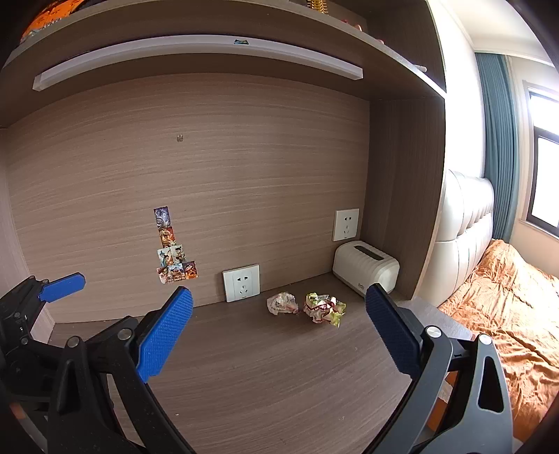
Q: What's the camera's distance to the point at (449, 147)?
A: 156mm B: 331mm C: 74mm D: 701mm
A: B: 331mm
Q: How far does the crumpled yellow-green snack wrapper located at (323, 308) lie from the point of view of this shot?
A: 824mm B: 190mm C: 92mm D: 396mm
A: D: 396mm
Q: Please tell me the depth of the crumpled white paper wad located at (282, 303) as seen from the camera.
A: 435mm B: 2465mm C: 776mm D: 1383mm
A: A: 435mm
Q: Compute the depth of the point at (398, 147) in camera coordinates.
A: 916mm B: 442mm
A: B: 442mm
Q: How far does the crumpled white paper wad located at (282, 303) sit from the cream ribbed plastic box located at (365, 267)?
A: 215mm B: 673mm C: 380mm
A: A: 215mm
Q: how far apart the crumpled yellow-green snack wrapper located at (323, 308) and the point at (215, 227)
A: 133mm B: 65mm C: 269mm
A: C: 269mm
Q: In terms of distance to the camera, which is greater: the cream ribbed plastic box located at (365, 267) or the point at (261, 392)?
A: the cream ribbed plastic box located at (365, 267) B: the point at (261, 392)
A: A: the cream ribbed plastic box located at (365, 267)
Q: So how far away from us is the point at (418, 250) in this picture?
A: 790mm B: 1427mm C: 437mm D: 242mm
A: C: 437mm
